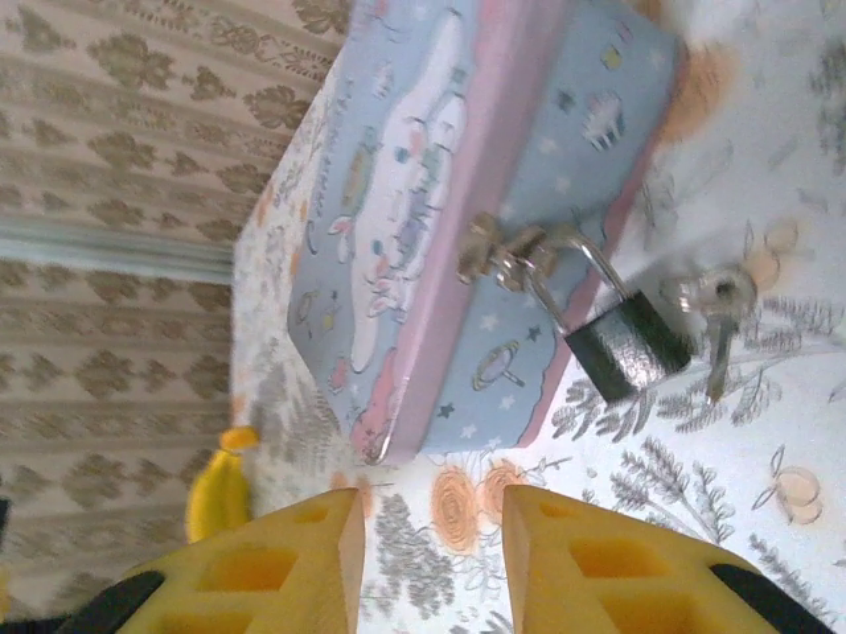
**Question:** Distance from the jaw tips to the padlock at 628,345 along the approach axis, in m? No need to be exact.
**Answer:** 0.07 meters

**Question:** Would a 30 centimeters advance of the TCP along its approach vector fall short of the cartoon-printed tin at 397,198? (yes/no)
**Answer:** no

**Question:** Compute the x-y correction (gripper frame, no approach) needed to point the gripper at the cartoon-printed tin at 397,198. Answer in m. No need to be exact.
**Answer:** left by 0.01 meters; up by 0.03 meters

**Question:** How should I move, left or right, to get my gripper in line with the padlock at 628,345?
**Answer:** right

